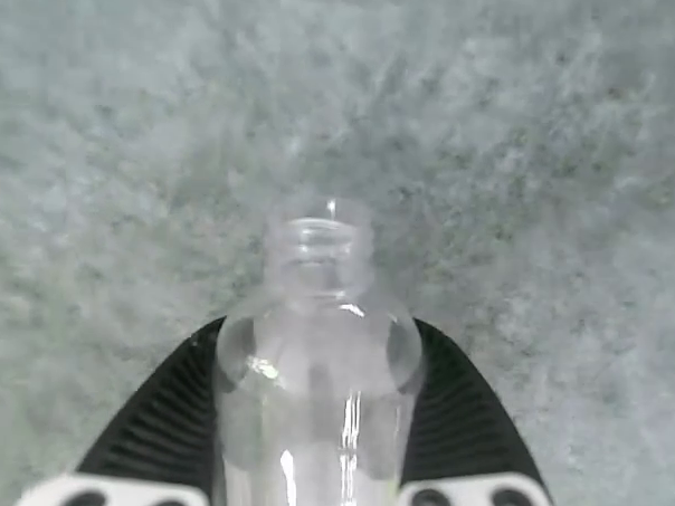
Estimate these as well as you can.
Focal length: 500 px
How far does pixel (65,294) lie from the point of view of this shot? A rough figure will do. Roughly 14 cm from the viewpoint.
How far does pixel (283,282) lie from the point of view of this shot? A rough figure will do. Roughly 12 cm from the viewpoint.
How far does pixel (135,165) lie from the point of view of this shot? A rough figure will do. Roughly 12 cm from the viewpoint.
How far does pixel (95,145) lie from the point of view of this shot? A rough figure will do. Roughly 12 cm from the viewpoint.
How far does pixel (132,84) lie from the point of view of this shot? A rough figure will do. Roughly 11 cm from the viewpoint.
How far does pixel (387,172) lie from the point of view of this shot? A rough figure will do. Roughly 11 cm from the viewpoint.
